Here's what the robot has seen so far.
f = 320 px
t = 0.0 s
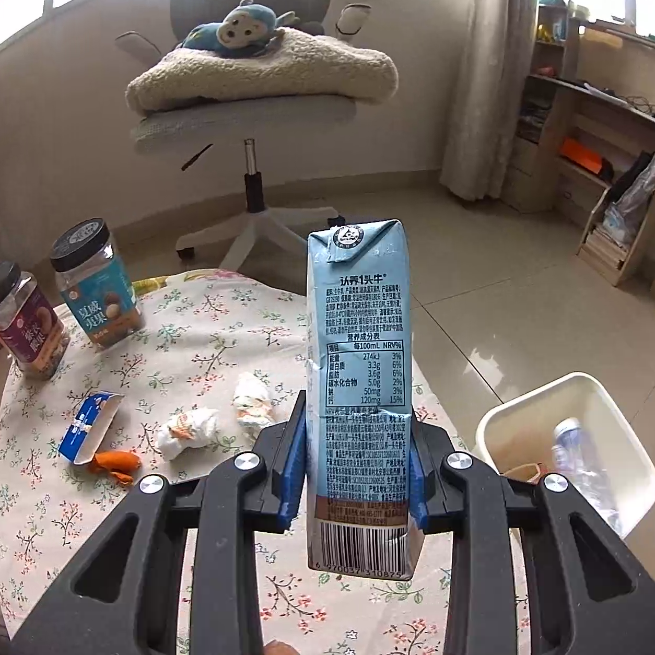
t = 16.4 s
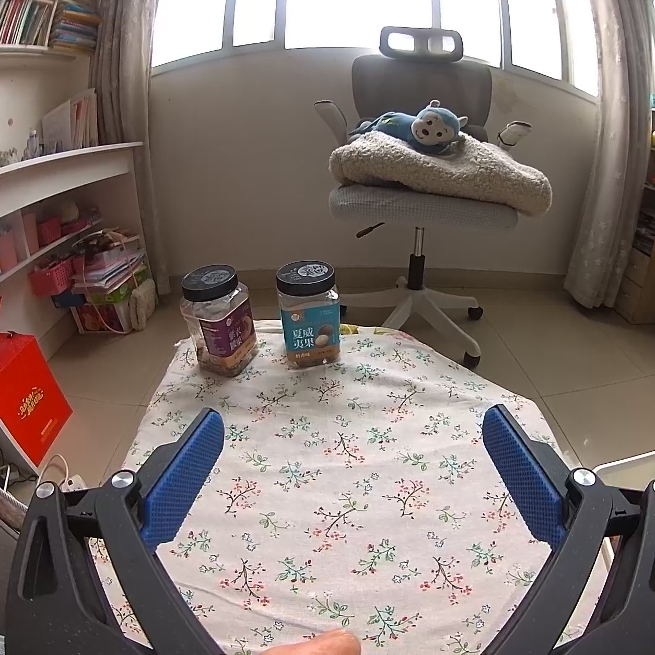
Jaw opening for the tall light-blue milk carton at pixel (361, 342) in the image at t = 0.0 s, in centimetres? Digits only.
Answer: 3.2
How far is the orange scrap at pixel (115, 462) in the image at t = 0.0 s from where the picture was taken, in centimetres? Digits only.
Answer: 23.6
